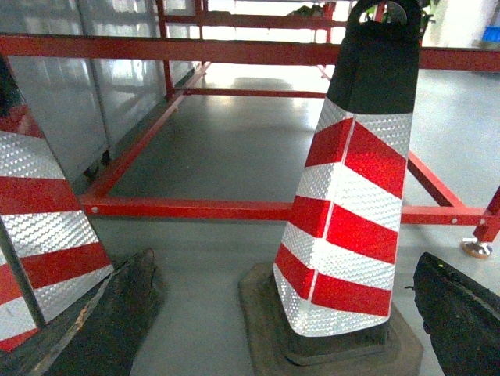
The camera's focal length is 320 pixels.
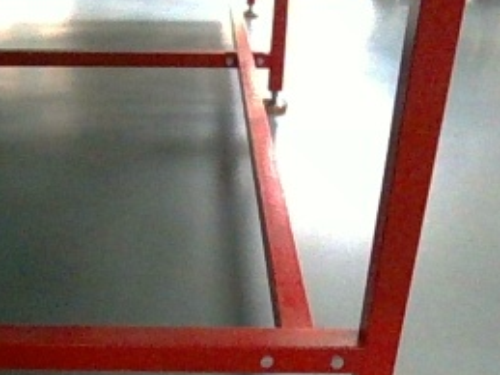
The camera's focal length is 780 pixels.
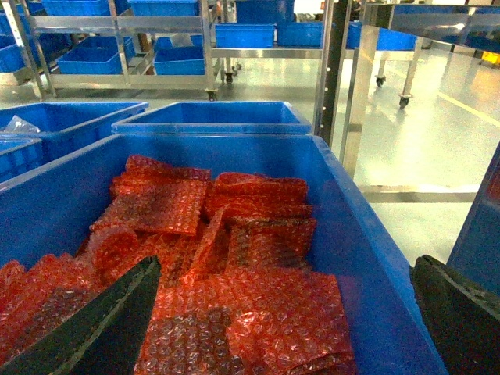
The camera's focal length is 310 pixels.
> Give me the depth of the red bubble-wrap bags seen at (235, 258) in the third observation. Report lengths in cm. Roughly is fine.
Roughly 35 cm.
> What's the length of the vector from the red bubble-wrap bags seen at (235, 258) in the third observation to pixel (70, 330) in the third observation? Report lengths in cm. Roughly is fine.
My estimate is 28 cm.
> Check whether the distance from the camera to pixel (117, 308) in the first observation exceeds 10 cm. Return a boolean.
False
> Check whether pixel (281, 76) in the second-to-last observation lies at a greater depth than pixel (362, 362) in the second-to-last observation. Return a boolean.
True
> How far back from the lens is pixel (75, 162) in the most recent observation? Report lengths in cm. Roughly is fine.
It's roughly 40 cm from the lens.
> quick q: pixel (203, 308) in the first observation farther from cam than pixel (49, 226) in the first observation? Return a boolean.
True
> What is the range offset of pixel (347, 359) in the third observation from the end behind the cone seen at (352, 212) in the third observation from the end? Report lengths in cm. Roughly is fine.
It's 14 cm farther away.
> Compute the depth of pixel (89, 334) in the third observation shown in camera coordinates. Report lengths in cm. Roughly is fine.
Close to 7 cm.
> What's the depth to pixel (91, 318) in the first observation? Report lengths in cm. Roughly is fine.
It's about 7 cm away.
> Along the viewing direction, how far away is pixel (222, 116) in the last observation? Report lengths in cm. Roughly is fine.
It's about 96 cm away.
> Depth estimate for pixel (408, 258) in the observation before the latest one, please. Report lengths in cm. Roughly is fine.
Around 82 cm.
